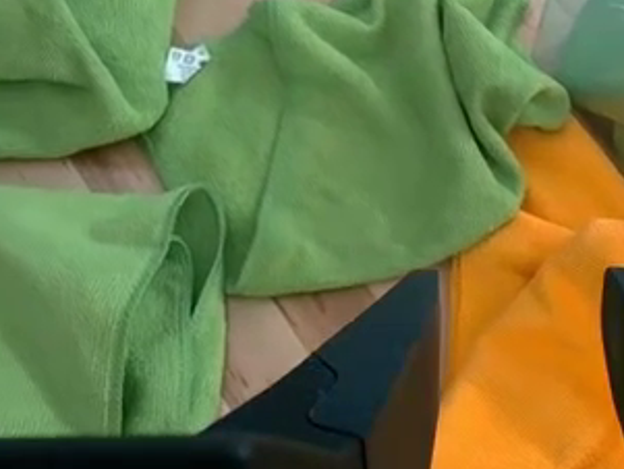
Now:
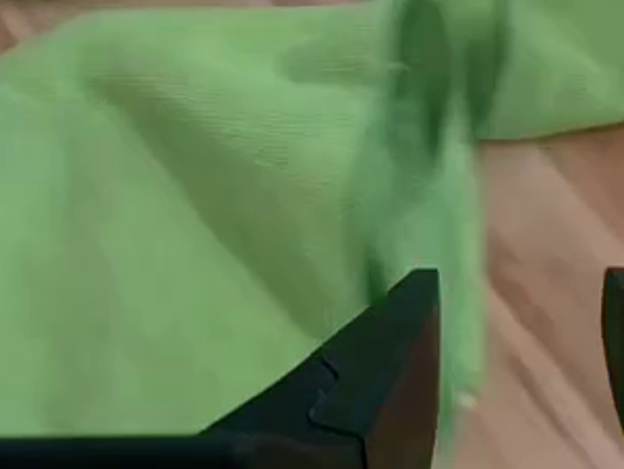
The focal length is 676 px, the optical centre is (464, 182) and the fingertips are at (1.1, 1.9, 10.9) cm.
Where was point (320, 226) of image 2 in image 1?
[96, 343]
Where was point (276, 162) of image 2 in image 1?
[70, 296]
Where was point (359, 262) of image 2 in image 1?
[121, 371]
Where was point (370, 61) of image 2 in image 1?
[155, 232]
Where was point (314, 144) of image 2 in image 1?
[102, 285]
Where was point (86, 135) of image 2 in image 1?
out of view
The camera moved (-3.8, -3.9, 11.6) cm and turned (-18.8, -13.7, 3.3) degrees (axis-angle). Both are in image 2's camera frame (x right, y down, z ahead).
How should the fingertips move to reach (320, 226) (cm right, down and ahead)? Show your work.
Same point in image 1: (96, 343)
Lens distortion: small
With the camera's turn undone = (96, 343) rotated by (18.8, 13.7, -3.3) degrees = (294, 127)
Disparity in y = 127 - 226 = -99 px
Pixels from centre = 127 - 182 = -55 px
Depth = (focal length * move down - pixels from centre * move ahead) / disparity = (676 * (-3.9) - (-55) * 11.6) / (-99) = (-2636.4 - (-638)) / (-99) = -1998.4 / (-99) = 20.2 cm
Right of the camera = (x - centre x) * depth / focal length = (320 - 464) * 20.2 / 676 = -4.3 cm
Down from the camera = (y - centre y) * depth / focal length = (226 - 182) * 20.2 / 676 = 1.3 cm
Offset = (right, down, depth) - fingertips = (-4.3, 1.3, 20.2) - (1.1, 1.9, 10.9) = (-5.4, -0.6, 9.3) cm
Between the fingers? no
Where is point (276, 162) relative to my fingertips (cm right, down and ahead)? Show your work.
Same point in image 1: (70, 296)
Lens distortion: small
With the camera's turn undone = (70, 296) rotated by (18.8, 13.7, -3.3) degrees = (266, 87)
Disparity in y = 87 - 162 = -75 px
Pixels from centre = 87 - 182 = -95 px
Depth = (focal length * move down - pixels from centre * move ahead) / disparity = (676 * (-3.9) - (-95) * 11.6) / (-75) = (-2636.4 - (-1102)) / (-75) = -1534.4 / (-75) = 20.5 cm
Right of the camera = (x - centre x) * depth / focal length = (276 - 464) * 20.5 / 676 = -5.7 cm
Down from the camera = (y - centre y) * depth / focal length = (162 - 182) * 20.5 / 676 = -0.6 cm
Offset = (right, down, depth) - fingertips = (-5.7, -0.6, 20.5) - (1.1, 1.9, 10.9) = (-6.8, -2.5, 9.6) cm
Between the fingers? no
